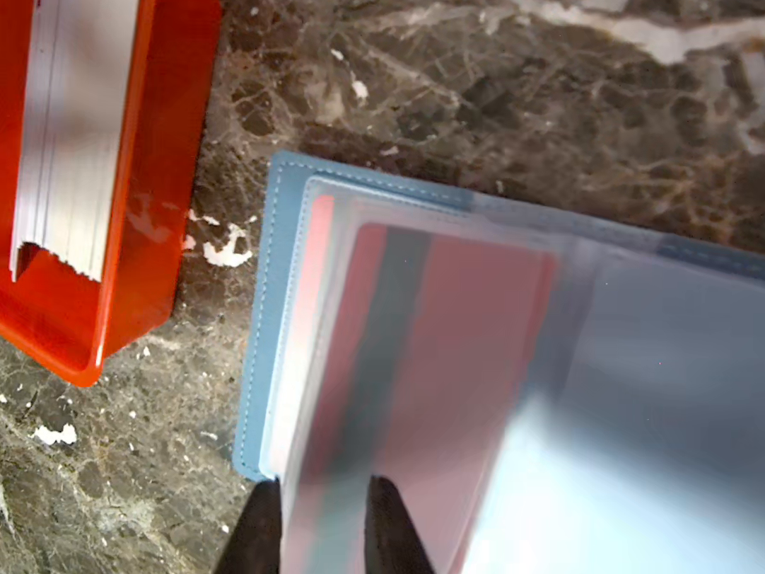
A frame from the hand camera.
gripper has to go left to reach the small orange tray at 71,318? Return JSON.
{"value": true}

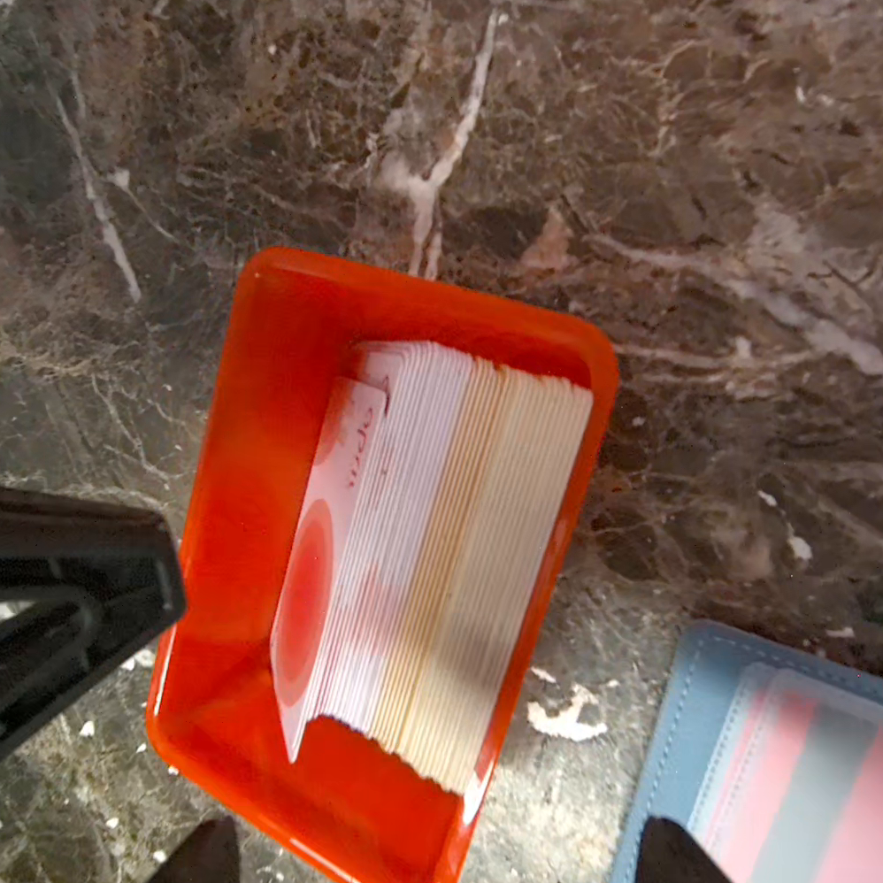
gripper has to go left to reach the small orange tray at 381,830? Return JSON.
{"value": true}

